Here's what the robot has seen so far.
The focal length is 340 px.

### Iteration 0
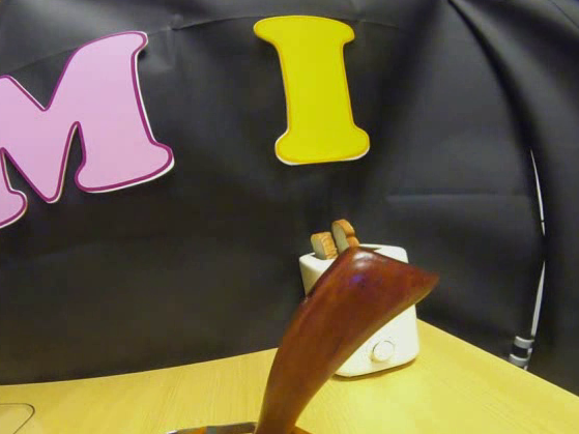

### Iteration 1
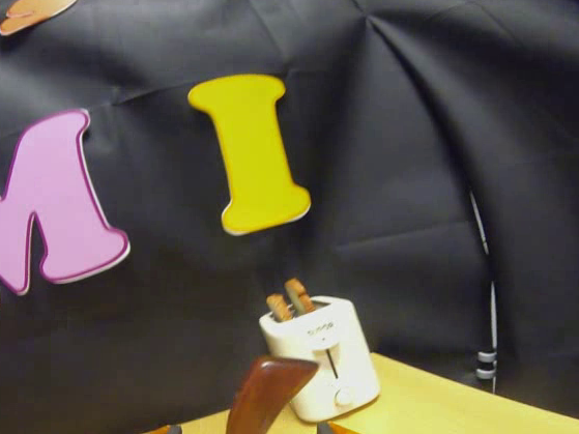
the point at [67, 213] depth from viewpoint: 16.3 in
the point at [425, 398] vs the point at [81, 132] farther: the point at [81, 132]
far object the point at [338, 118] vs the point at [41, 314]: the point at [338, 118]
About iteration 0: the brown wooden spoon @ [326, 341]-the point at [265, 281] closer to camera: the brown wooden spoon @ [326, 341]
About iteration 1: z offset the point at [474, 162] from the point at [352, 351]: 7.1 in
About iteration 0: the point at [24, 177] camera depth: 15.0 in
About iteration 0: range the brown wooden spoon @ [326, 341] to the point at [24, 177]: 20.2 in
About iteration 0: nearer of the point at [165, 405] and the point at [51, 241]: the point at [165, 405]
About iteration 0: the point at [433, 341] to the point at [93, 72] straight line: 27.0 in
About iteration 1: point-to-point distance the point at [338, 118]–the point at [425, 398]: 20.9 in
